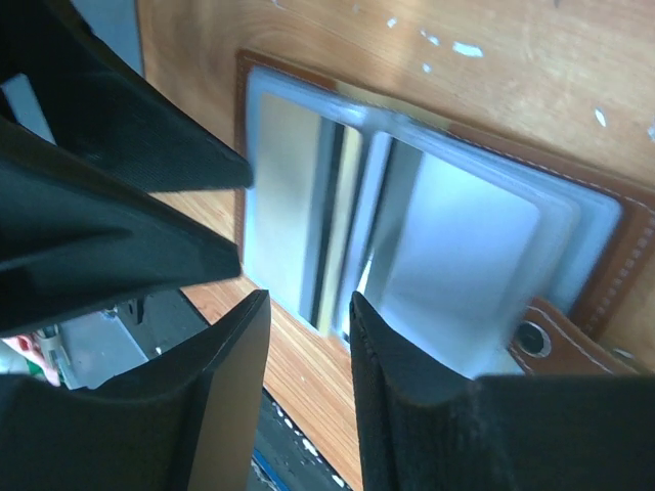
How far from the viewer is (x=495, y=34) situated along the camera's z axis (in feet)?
0.37

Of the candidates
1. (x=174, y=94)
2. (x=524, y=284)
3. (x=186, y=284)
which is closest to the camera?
(x=524, y=284)

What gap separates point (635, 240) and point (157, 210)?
0.13 metres

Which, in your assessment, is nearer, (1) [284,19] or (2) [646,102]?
(2) [646,102]

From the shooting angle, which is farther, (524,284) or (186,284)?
(186,284)

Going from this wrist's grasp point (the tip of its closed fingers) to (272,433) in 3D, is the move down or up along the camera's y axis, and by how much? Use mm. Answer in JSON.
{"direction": "down", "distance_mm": 99}

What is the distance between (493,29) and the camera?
11.2 centimetres

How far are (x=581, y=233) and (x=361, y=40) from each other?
0.287 ft

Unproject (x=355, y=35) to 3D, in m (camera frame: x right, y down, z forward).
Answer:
(0.009, -0.068, 0.141)

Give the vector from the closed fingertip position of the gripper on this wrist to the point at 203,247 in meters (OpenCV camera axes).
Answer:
(-0.031, -0.018, -0.015)

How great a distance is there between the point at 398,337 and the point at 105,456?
0.07 m

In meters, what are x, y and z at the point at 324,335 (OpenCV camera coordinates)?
(-0.001, 0.038, 0.189)

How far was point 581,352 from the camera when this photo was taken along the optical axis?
0.11 meters

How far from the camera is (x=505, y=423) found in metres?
0.03

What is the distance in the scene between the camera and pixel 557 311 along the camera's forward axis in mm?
113

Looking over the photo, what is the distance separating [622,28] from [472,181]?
4.5 cm

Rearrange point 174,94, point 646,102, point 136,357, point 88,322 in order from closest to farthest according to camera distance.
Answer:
1. point 646,102
2. point 174,94
3. point 136,357
4. point 88,322

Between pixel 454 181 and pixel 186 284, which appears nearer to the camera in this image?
pixel 454 181

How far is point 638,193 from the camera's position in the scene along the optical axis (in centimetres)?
10.2

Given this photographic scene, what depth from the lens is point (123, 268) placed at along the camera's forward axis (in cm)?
13.5

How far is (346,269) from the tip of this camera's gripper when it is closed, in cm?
2.4

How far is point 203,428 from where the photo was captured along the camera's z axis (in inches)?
2.73

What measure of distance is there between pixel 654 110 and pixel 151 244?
0.433ft

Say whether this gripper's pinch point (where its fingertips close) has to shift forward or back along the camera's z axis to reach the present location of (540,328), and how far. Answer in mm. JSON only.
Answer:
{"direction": "back", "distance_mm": 33}

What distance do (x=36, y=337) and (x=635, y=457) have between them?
78.5 centimetres

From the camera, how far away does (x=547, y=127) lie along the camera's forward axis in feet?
0.36

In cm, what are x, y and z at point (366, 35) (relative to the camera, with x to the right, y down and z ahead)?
(1.2, -6.7, 13.8)
